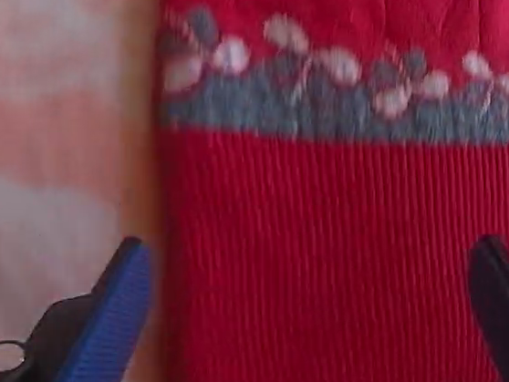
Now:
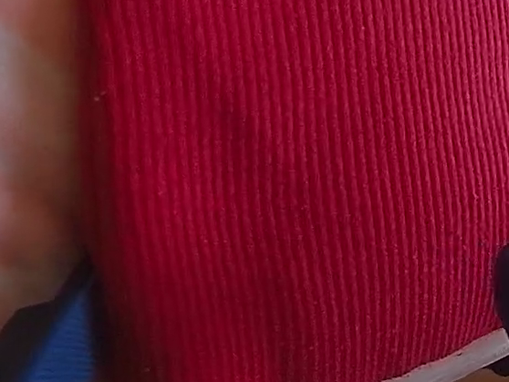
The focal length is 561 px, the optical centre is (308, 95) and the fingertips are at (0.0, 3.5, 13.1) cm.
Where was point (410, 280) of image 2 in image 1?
[411, 377]
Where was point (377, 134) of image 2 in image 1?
[386, 275]
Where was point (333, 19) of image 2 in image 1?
[351, 191]
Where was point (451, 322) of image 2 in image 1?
out of view
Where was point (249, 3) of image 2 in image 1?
[286, 186]
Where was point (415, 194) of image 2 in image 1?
[419, 314]
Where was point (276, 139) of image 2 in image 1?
[306, 287]
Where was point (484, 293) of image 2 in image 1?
out of view
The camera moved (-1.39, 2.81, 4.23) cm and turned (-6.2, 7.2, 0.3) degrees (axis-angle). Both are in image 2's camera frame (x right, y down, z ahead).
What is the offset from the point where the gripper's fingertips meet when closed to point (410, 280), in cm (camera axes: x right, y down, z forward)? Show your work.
Match in image 1: (411, 377)
Lens distortion: too large to triangulate
Estimated depth ≈ 13.3 cm
Right of the camera ≈ 2.5 cm
Down from the camera ≈ 4.6 cm
Offset = (right, down, depth) - fingertips = (2.5, 4.6, 13.3) - (0.0, 3.5, 13.1) = (2.5, 1.1, 0.2) cm
Between the fingers? maybe
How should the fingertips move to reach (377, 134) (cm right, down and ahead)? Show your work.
Match in image 1: (386, 275)
Lens distortion: too large to triangulate
Estimated depth ≈ 13.1 cm
Right of the camera = (x - centre x) * depth / focal length = (377 - 308) * 13.1 / 561 = 1.6 cm
Down from the camera = (y - centre y) * depth / focal length = (134 - 95) * 13.1 / 561 = 0.9 cm
Offset = (right, down, depth) - fingertips = (1.6, 0.9, 13.1) - (0.0, 3.5, 13.1) = (1.6, -2.6, 0.0) cm
Between the fingers? no
